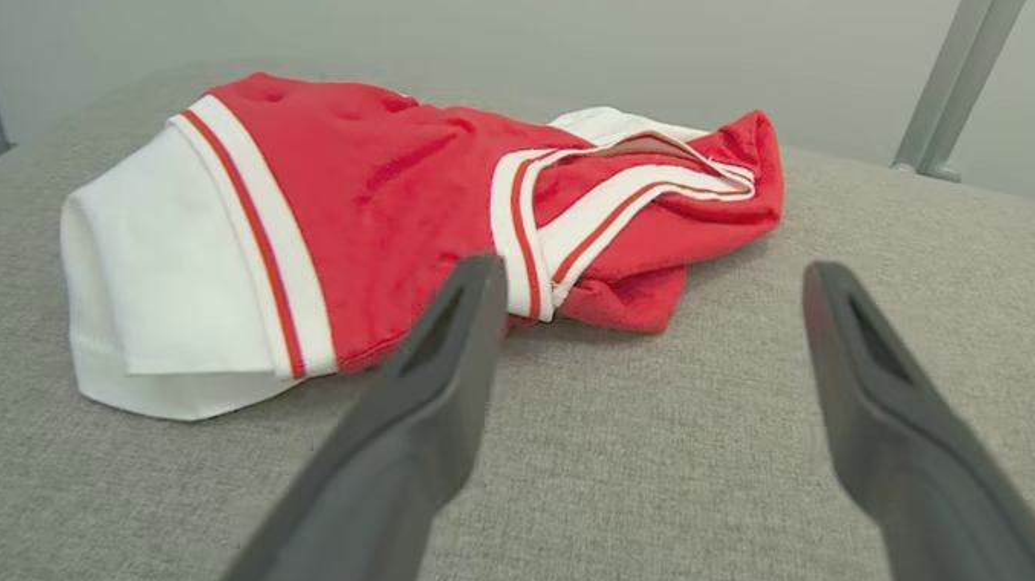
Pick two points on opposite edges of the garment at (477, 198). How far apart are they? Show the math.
True size: about 28.8 cm
Endpoints: (67, 276), (775, 142)
Size in the image = sqrt((775 - 67)^2 + (276 - 142)^2) = 721 px
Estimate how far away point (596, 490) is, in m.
0.220
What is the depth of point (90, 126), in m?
0.360
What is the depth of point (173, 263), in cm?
21.1
